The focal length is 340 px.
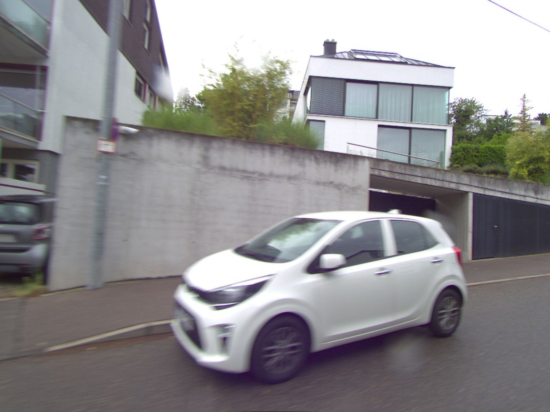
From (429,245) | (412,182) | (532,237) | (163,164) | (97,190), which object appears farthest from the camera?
(532,237)

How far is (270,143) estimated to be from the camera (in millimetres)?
7772

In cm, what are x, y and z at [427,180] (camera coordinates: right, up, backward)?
(479, 77, -1059)

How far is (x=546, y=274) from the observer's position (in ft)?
29.1

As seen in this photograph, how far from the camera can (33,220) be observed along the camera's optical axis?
5908 millimetres

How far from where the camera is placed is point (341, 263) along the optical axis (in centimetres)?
349

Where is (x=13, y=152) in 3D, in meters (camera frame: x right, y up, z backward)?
(-7.71, 1.52, -10.06)

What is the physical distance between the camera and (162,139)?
21.4ft

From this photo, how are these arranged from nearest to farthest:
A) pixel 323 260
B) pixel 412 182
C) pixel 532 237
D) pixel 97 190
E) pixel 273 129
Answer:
pixel 323 260
pixel 97 190
pixel 273 129
pixel 412 182
pixel 532 237

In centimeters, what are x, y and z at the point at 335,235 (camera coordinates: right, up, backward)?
(63, -30, -353)

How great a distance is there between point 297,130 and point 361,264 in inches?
244

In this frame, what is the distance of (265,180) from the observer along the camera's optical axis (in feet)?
25.2

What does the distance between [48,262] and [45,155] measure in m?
5.95

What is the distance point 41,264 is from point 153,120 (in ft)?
11.5

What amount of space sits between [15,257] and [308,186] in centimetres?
599

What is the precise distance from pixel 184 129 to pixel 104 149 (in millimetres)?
2314

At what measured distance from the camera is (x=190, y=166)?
6824mm

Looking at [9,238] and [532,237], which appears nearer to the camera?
[9,238]

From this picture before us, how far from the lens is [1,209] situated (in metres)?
6.02

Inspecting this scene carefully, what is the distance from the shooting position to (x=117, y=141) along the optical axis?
6.12 m

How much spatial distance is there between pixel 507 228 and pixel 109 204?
44.1 ft

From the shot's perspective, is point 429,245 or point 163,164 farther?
point 163,164

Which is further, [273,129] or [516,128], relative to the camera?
[516,128]
